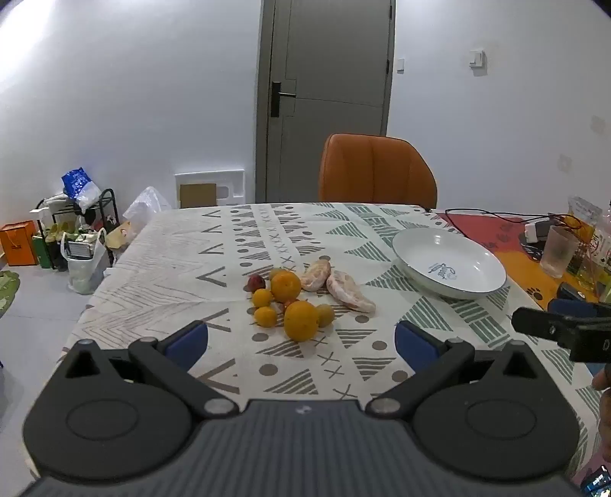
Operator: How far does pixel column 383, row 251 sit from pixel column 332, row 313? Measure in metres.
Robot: Approx. 0.210 m.
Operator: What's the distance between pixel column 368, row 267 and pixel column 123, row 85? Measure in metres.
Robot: Approx. 1.839 m.
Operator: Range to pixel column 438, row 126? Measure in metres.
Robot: Approx. 1.264 m.
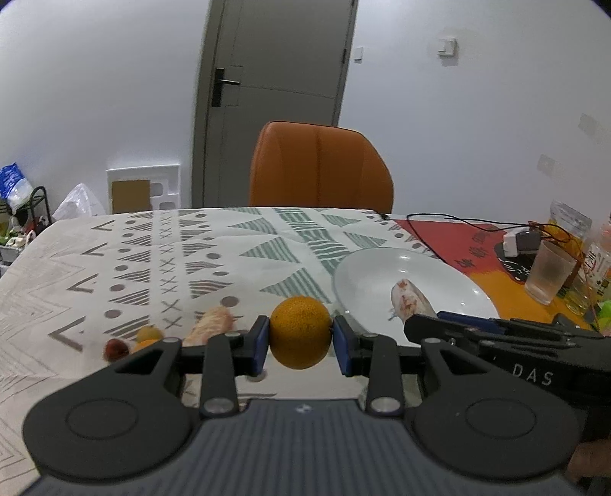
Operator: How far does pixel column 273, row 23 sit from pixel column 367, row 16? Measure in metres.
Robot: Approx. 0.568 m.
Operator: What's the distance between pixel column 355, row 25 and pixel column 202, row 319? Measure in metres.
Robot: Approx. 1.916 m.
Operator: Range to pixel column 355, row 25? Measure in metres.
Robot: Approx. 1.342 m.
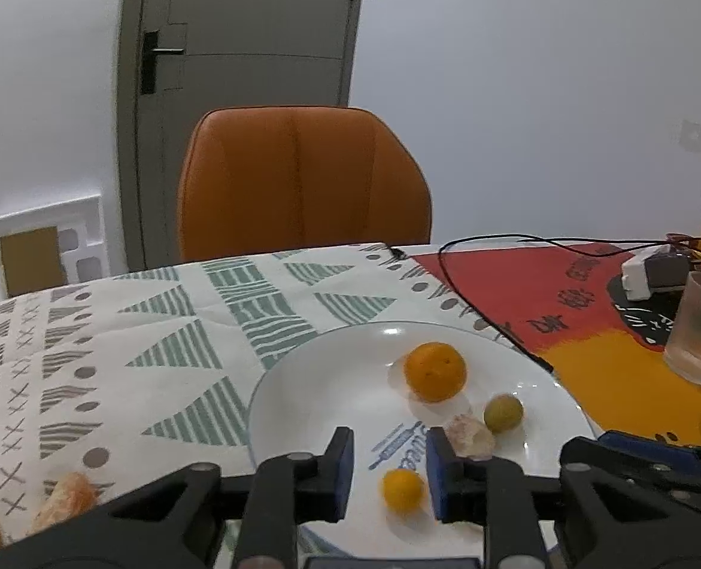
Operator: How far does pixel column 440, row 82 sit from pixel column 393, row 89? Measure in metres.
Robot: Approx. 0.255 m.
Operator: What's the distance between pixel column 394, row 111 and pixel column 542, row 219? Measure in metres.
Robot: Approx. 0.708 m.
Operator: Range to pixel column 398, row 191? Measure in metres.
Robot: Approx. 0.818 m.
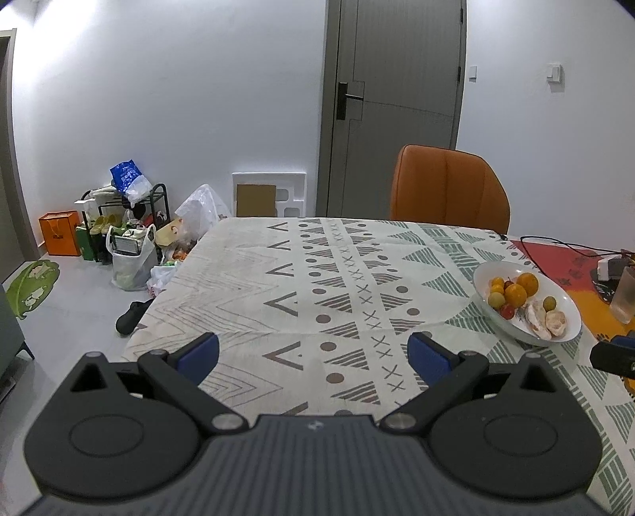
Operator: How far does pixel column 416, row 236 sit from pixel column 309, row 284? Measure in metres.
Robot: Approx. 0.290 m.
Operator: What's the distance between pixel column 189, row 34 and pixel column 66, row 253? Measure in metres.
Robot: Approx. 1.858 m.
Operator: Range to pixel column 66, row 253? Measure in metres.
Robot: Approx. 1.745 m.
